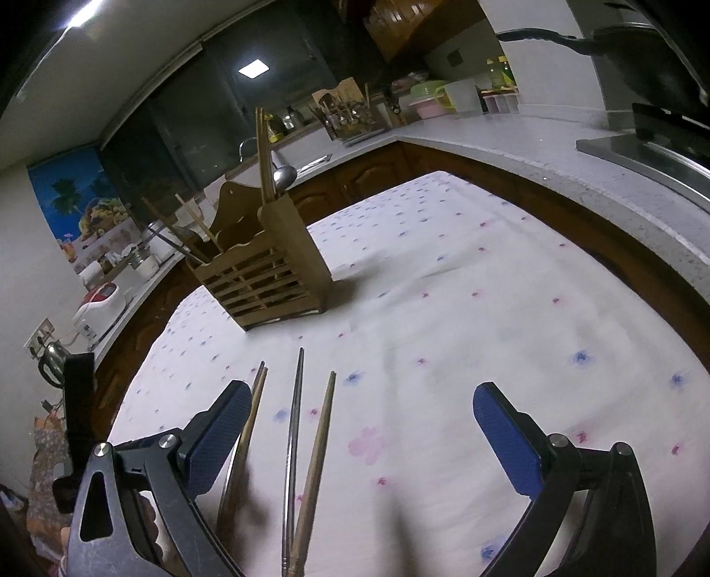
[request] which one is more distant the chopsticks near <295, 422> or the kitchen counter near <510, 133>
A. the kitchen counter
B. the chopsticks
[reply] A. the kitchen counter
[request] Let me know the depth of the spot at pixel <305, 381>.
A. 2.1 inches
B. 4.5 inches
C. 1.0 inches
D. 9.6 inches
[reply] D. 9.6 inches
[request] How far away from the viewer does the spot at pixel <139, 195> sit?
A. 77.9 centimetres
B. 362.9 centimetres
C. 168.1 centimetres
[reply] C. 168.1 centimetres
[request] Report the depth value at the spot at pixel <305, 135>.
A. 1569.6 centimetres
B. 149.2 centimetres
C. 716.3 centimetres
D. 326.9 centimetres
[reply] B. 149.2 centimetres
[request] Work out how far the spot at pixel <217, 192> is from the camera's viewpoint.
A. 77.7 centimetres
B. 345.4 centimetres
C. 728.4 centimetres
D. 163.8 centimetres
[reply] D. 163.8 centimetres
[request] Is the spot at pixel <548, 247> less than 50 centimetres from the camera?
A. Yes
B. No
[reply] A. Yes
